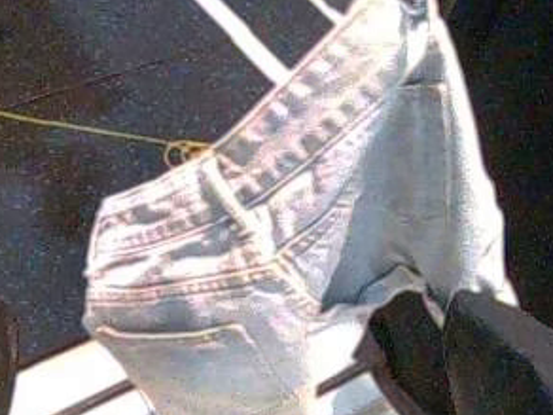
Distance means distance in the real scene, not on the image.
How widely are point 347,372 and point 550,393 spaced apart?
84.5 centimetres

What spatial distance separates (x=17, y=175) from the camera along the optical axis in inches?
42.58

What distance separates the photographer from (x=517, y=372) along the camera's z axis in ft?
0.289

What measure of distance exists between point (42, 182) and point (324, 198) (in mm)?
834

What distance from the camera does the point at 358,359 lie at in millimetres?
894

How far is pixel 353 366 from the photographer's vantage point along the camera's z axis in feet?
2.952

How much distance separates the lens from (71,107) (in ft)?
3.894

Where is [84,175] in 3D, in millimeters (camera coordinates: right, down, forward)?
(-284, -47, 1102)

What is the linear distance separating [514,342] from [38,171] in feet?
3.519

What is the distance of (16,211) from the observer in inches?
40.92

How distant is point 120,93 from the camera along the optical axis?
122.2 centimetres

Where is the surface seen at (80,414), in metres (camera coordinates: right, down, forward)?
(-0.217, 0.229, 0.821)

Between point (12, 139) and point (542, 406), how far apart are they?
1.133 m

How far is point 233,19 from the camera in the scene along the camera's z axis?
4.553 feet

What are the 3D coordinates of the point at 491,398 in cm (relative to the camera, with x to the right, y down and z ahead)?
(2.5, 2.3, 9.4)

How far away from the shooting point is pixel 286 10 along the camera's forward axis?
142.9 centimetres
